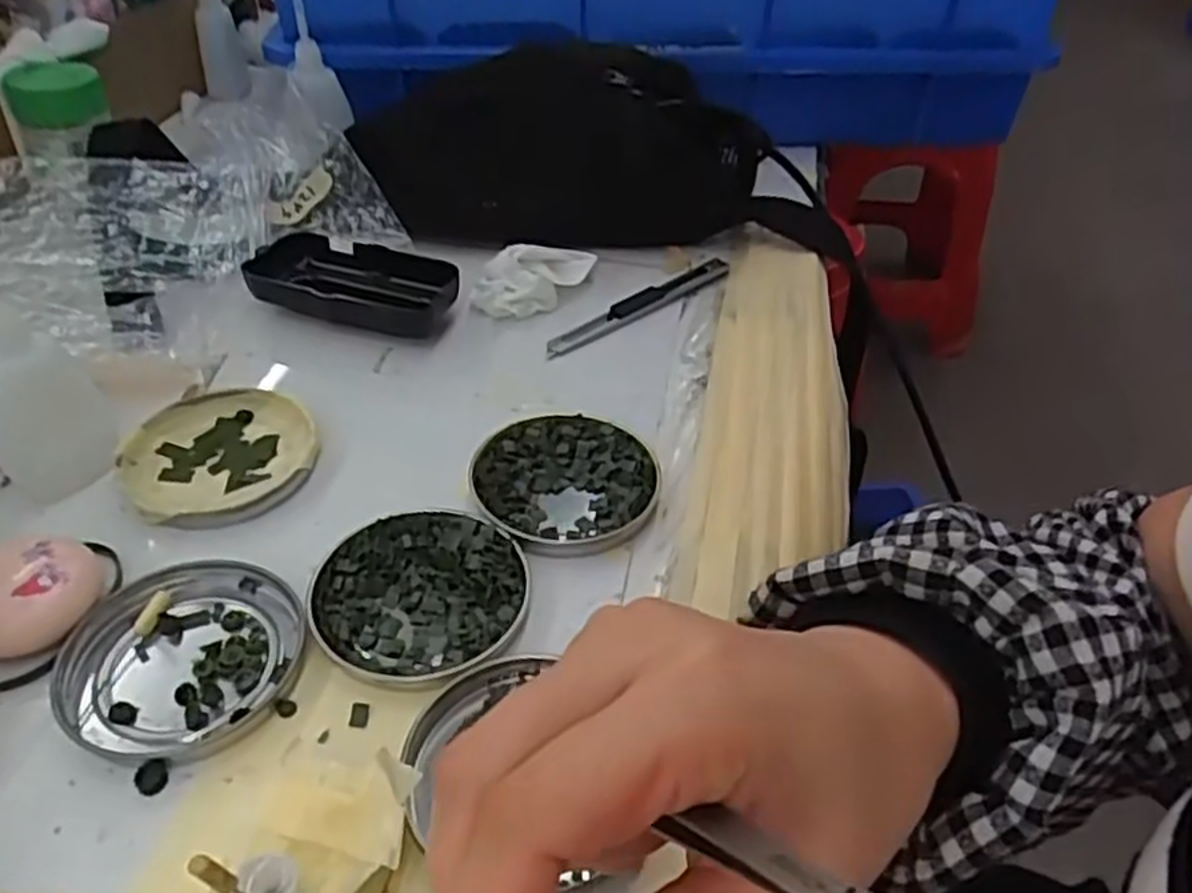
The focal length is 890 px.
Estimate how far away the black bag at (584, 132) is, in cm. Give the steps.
Opposite edges: (351, 145), (770, 145)
Actual span parallel to the image plane ≈ 26.6 cm
Span in pixels = 770 − 351 = 419 px
Depth = focal length × actual span ÷ span in pixels = 890 × 26.6 ÷ 419 = 56.5 cm
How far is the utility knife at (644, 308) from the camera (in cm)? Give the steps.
Opposite edges: (546, 351), (728, 263)
Actual span parallel to the image plane ≈ 11.1 cm
Span in pixels = √((728 − 546)² + (351 − 263)²) = 202 px
Depth = focal length × actual span ÷ span in pixels = 890 × 11.1 ÷ 202 = 48.9 cm
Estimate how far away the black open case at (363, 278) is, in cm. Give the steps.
Opposite edges: (245, 262), (452, 306)
Actual span parallel to the image plane ≈ 11.3 cm
Span in pixels = √((452 − 245)² + (306 − 262)²) = 212 px
Depth = focal length × actual span ÷ span in pixels = 890 × 11.3 ÷ 212 = 47.4 cm
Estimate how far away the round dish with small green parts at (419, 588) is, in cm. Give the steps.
Opposite edges: (307, 598), (529, 598)
Actual span parallel to the image plane ≈ 8.3 cm
Span in pixels = 529 − 307 = 222 px
Depth = focal length × actual span ÷ span in pixels = 890 × 8.3 ÷ 222 = 33.3 cm
